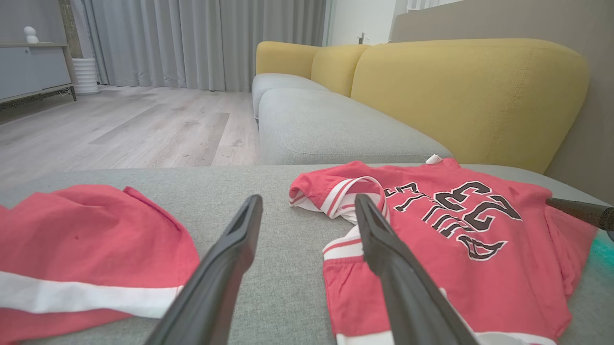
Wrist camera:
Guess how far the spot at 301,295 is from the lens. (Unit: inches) 7.3 inches
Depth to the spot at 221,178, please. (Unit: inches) 13.7 inches
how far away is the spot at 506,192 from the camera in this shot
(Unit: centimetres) 33.5 centimetres
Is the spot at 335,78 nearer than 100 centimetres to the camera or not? no
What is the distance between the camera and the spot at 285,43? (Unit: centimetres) 250.5 centimetres
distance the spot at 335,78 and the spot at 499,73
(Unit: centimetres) 132.7 centimetres
